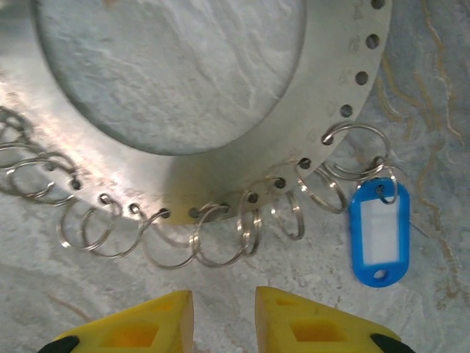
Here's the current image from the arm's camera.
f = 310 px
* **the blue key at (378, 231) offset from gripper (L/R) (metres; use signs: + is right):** +0.062
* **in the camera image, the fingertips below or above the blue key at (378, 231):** below
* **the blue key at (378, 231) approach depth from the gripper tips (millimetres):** 33
